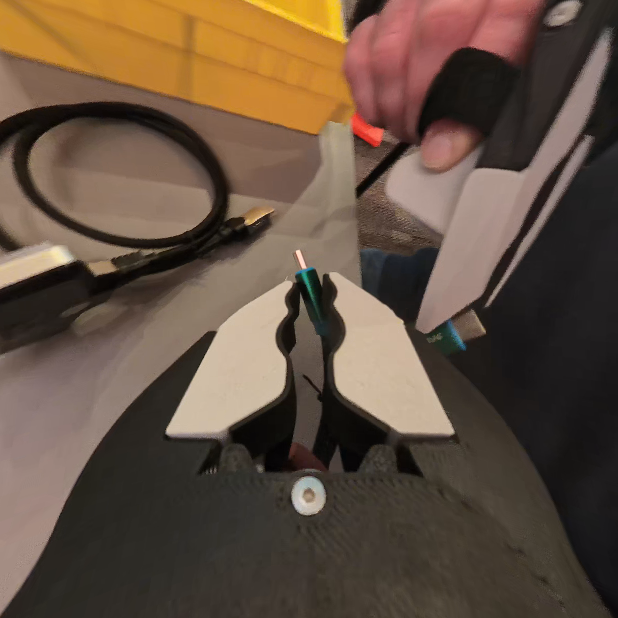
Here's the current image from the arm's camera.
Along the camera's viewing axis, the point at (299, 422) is 23.8 centimeters out.
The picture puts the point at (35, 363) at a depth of 17.9 centimeters.
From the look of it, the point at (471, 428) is 6.4 centimeters from the camera.
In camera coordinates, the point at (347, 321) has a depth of 9.6 centimeters.
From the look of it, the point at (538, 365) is 20.9 centimeters from the camera.
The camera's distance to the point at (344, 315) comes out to 9.8 centimeters.
